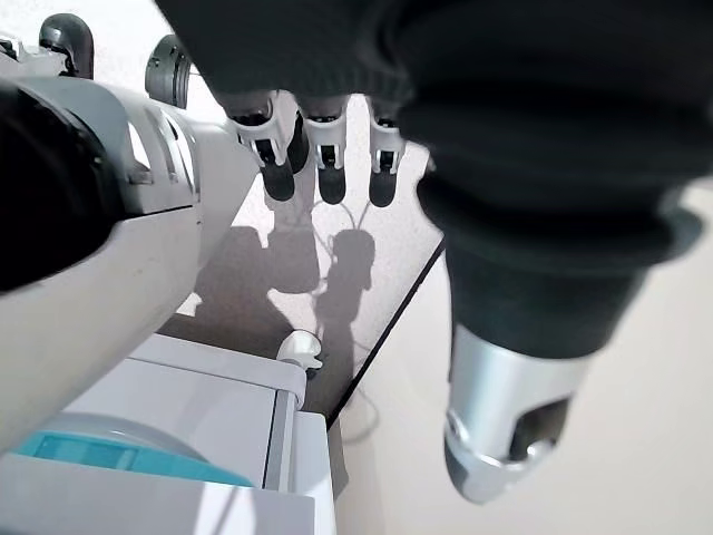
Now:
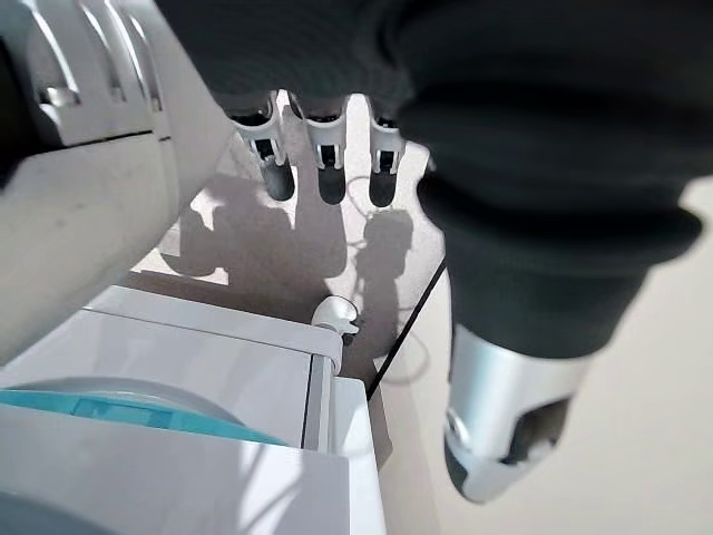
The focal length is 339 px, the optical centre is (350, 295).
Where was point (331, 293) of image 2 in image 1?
[297, 327]
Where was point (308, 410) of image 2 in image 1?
[270, 447]
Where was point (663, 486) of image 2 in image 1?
[570, 520]
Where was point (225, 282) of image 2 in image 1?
[192, 313]
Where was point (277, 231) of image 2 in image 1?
[249, 268]
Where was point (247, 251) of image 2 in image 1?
[217, 284]
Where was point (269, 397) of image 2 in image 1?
[232, 434]
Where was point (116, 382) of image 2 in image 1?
[79, 419]
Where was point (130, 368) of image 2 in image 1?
[94, 404]
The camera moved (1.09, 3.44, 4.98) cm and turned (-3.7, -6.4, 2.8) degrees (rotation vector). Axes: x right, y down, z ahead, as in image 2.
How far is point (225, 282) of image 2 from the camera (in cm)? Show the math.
Match in image 1: (192, 313)
Lens distortion: small
Without the rotation = (192, 313) rotated by (3.7, 6.4, -2.8) degrees = (237, 297)
Disparity in y = 297 − 282 = 15 px
Pixels from centre = 297 − 295 = 2 px
Depth = (focal length × move down − pixels from centre × move ahead) ÷ disparity = (339 × 3.44 − 2 × 4.98) ÷ 15 = (1166.16 − 9.96) ÷ 15 = 1156.2 ÷ 15 = 77.1 cm
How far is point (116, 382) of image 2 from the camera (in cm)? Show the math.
Match in image 1: (79, 419)
Lens distortion: small
Without the rotation = (79, 419) rotated by (3.7, 6.4, -2.8) degrees = (146, 397)
Disparity in x = 146 − 116 = 30 px
Pixels from centre = 146 − 350 = -204 px
Depth = (focal length × move right − pixels from centre × move ahead) ÷ disparity = (339 × 1.09 − (-204) × 4.98) ÷ 30 = (369.51 − (-1015.92)) ÷ 30 = 1385.43 ÷ 30 = 46.2 cm
